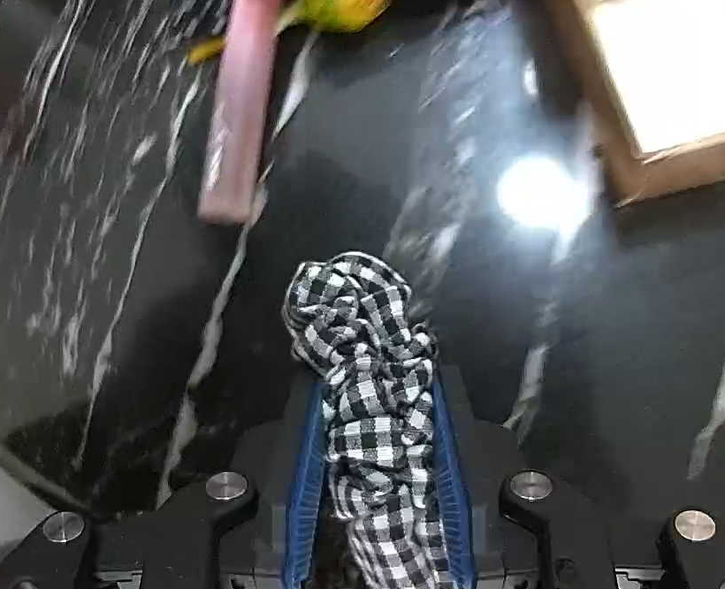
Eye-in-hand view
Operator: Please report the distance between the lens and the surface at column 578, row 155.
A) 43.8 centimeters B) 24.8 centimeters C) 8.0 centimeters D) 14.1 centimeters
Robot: D
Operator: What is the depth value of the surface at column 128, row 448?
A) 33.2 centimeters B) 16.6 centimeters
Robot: B
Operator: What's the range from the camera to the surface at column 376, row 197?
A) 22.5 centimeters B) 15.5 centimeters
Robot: B
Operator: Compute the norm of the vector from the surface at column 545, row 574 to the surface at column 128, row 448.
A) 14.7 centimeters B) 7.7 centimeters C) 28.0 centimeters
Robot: A
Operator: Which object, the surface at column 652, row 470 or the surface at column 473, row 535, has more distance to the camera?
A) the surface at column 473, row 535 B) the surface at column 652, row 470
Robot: B
